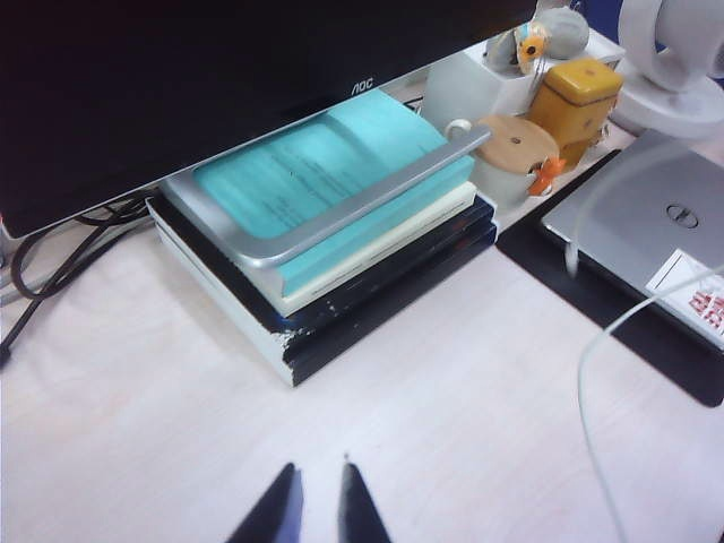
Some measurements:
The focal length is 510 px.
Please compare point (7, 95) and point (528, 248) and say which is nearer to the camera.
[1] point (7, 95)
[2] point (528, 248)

[1]

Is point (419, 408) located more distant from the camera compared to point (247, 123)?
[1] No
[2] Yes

[2]

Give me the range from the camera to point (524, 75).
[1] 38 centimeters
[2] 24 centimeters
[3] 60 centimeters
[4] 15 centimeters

[3]

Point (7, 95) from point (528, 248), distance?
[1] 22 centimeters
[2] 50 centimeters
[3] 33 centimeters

[2]

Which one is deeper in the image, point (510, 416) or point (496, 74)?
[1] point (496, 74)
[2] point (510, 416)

[1]

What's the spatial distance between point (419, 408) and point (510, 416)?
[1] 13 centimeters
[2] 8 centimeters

[2]

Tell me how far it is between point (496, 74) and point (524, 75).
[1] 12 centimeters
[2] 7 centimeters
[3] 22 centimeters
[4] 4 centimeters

[4]

